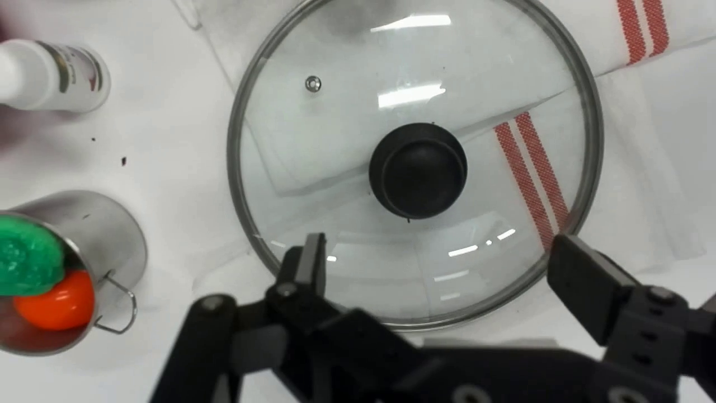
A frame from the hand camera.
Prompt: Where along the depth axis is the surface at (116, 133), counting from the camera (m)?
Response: 0.283 meters.

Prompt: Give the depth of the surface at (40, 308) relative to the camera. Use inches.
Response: 9.8 inches.

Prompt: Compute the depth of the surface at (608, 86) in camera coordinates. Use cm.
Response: 27.0 centimeters.

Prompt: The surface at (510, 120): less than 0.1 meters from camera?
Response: No.

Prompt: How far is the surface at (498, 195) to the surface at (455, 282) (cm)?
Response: 7.1 centimeters.

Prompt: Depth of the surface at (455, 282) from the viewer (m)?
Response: 0.303 meters.

